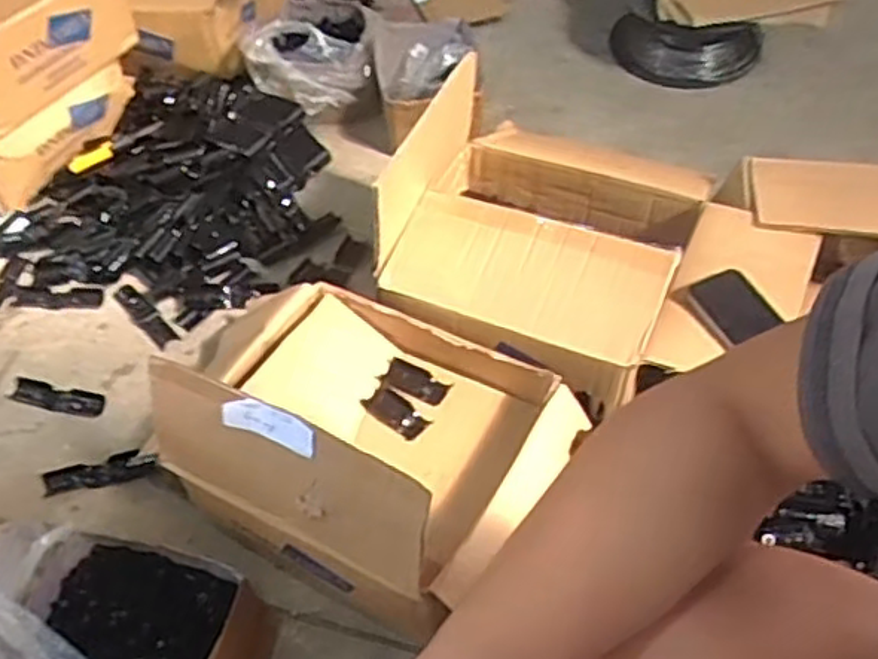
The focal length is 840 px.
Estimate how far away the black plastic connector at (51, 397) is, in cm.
107.4
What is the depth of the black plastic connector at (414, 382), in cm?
95.9
